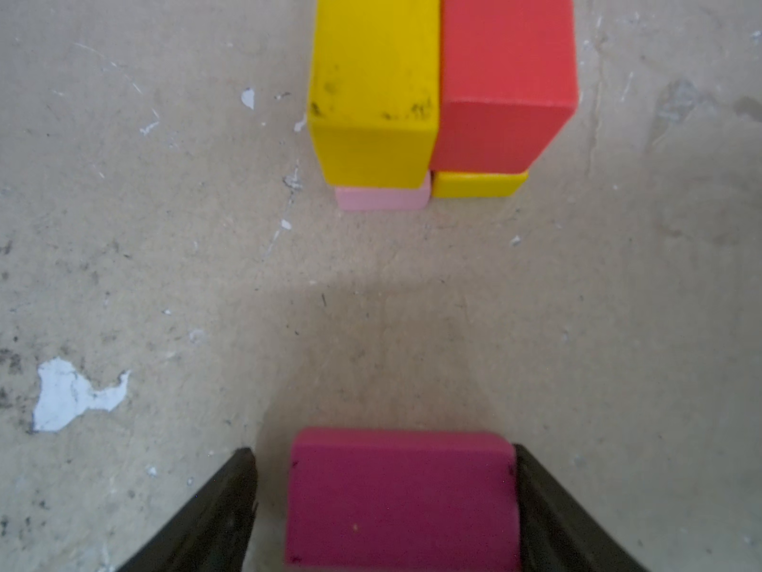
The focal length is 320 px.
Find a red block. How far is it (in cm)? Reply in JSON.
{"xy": [509, 78], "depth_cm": 6.7}
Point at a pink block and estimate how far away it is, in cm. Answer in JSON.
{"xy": [401, 499], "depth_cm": 8.0}
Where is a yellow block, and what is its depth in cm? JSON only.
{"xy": [373, 88], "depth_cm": 6.8}
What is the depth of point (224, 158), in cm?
11.5
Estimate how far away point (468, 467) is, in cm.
8.1
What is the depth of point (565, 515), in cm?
6.5
